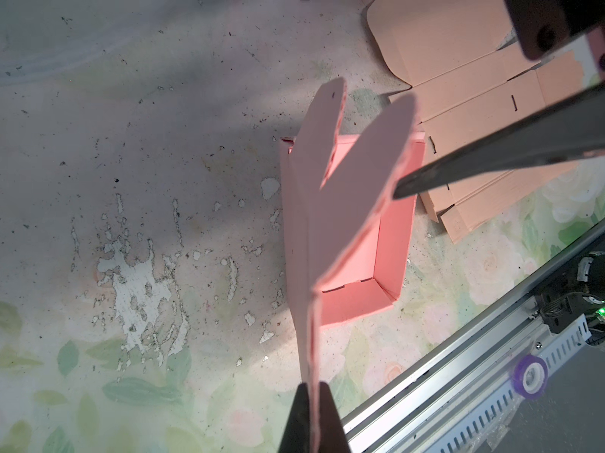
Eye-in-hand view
> What distance separates the surface at [44, 401] from the camera?
A: 12.1 cm
B: 21.5 cm
B
> If you stretched a string from the surface at [314, 55] straight to the surface at [314, 72], how long would it be? (Unit: centimeters)
1.6 cm
> Checking: how far is the surface at [314, 55] from my camera right now?
A: 28.8 cm
B: 109.0 cm
C: 56.0 cm
D: 14.8 cm
A
> Estimate depth: the surface at [278, 362].
A: 48.4 cm
B: 25.9 cm
B
> How much is the distance from the surface at [44, 401] to the surface at [249, 60]?
A: 75.3 cm
B: 34.5 cm
C: 164.4 cm
D: 15.8 cm
B
